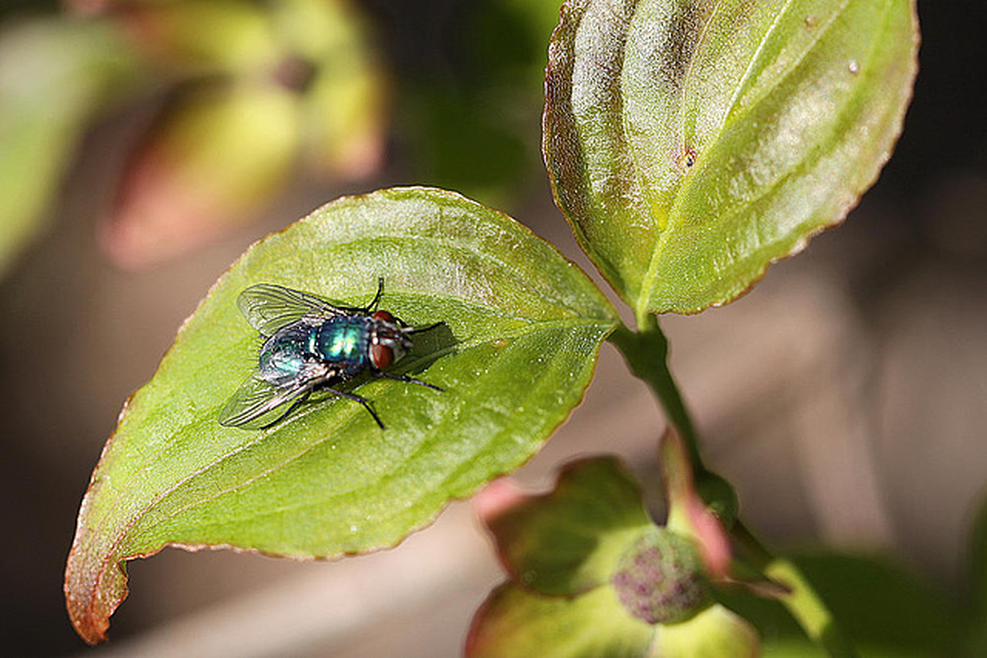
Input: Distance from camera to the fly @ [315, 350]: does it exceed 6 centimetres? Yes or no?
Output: yes
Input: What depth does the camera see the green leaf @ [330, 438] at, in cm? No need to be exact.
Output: The camera is 8 centimetres from the green leaf @ [330, 438].
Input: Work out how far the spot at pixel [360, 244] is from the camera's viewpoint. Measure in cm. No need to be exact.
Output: Its depth is about 8 centimetres.
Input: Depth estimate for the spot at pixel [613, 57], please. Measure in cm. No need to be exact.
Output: Looks like 8 centimetres.
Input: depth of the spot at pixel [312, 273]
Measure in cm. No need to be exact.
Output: 8 centimetres.
